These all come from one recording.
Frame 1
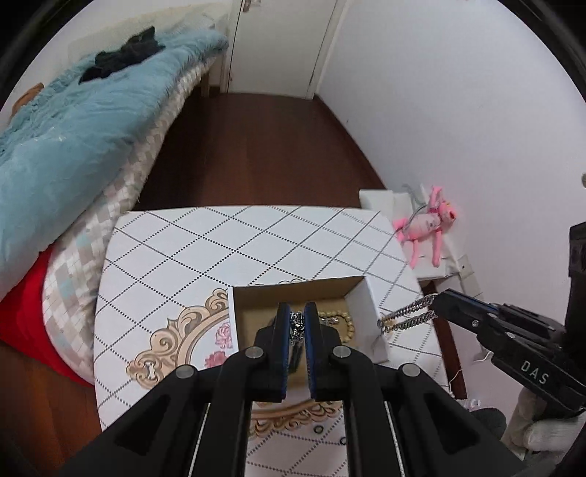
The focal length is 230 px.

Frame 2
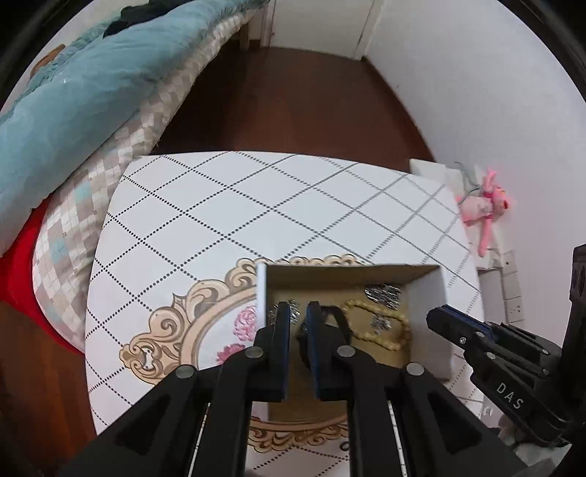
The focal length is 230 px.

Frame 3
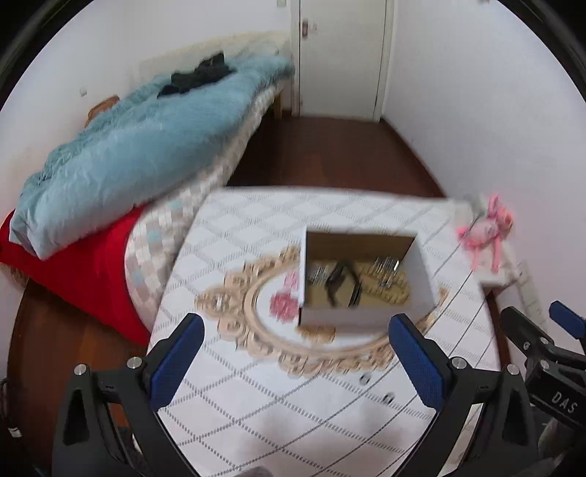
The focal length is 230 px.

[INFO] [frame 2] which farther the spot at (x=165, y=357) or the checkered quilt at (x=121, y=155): checkered quilt at (x=121, y=155)
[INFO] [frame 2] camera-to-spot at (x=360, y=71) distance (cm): 139.6
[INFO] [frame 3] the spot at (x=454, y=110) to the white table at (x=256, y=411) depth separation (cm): 61.3
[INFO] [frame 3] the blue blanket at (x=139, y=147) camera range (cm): 34.5
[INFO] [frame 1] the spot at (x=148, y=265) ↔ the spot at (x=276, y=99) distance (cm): 203.2
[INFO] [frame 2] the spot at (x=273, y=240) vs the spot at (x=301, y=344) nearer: spot at (x=301, y=344)
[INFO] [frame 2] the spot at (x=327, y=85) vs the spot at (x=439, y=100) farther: spot at (x=327, y=85)
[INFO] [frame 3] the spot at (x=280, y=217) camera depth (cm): 42.3
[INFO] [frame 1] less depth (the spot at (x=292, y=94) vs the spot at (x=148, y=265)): spot at (x=148, y=265)
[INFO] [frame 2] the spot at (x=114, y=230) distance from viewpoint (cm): 21.5
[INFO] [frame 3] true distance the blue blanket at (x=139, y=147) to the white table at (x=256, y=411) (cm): 50.5
